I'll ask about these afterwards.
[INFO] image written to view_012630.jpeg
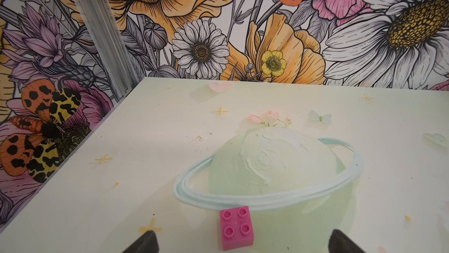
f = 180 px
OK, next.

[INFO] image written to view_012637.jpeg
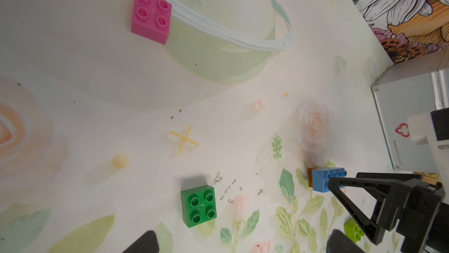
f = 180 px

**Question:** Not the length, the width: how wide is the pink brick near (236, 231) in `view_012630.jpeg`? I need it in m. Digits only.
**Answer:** 0.030

